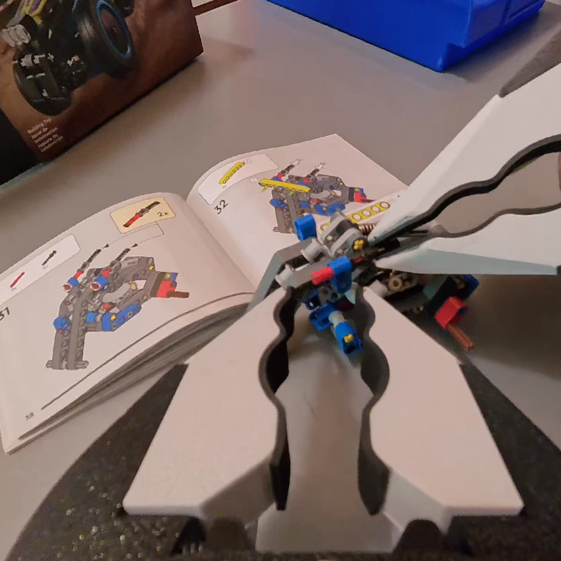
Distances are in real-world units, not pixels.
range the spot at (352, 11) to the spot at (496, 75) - 6.0 in
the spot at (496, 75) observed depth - 13.5 in
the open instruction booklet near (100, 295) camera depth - 8.2 in
